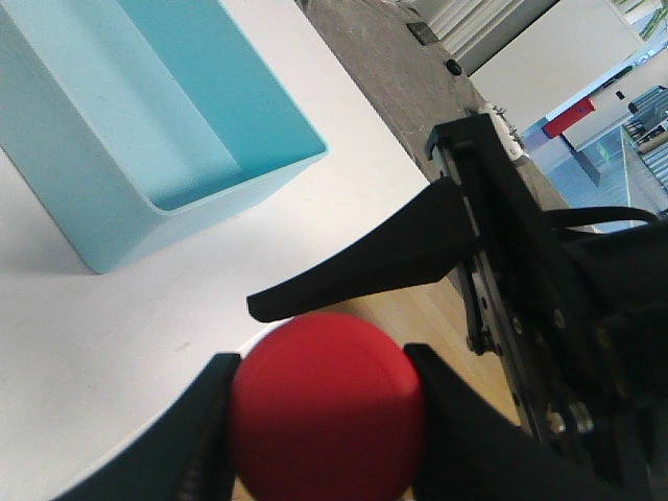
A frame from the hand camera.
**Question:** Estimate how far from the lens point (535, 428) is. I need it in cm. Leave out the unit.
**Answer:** 15.7

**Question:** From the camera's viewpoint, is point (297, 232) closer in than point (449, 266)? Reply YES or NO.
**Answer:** NO

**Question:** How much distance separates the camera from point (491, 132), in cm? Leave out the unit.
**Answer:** 17.9

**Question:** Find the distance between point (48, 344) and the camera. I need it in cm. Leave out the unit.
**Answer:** 32.7

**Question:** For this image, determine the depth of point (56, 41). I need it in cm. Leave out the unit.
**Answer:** 45.2

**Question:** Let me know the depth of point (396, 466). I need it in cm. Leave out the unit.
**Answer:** 8.4

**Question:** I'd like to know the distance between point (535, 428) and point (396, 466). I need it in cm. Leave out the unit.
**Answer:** 9.2

